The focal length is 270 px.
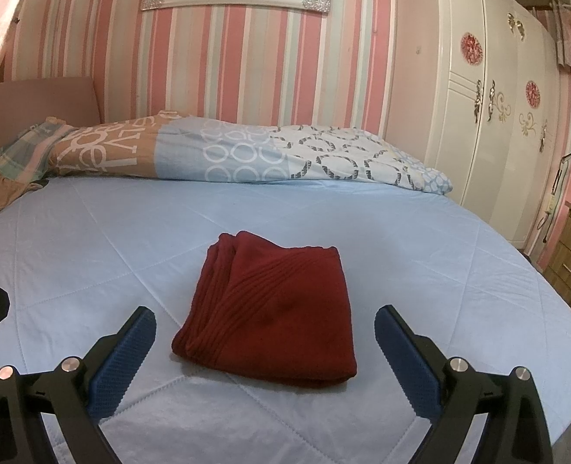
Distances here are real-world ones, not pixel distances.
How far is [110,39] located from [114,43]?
6.2cm

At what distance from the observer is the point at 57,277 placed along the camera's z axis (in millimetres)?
365

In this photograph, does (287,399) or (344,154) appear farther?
(344,154)

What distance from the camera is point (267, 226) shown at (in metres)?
0.663

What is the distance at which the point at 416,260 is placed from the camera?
0.591 metres

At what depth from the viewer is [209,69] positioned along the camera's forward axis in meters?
1.555

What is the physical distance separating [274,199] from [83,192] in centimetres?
67.3

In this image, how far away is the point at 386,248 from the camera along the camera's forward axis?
623mm

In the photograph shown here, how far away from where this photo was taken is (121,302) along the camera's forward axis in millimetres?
360

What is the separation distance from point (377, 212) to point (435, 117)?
93.6cm

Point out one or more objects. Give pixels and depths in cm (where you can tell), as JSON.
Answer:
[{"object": "white wardrobe", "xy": [480, 107]}, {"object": "folded dark red knit garment", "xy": [275, 311], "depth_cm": 33.3}, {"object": "pale blue quilted bedspread", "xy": [458, 269], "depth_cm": 56.8}]

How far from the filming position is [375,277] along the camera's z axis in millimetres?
514

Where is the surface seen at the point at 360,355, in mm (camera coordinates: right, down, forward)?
(107, 171, 337)

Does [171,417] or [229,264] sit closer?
[171,417]

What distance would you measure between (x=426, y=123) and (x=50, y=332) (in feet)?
5.889

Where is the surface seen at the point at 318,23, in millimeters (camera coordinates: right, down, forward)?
(267, -1460, 1460)

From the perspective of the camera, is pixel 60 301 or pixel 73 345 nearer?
pixel 73 345

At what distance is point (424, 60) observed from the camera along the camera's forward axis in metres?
1.237
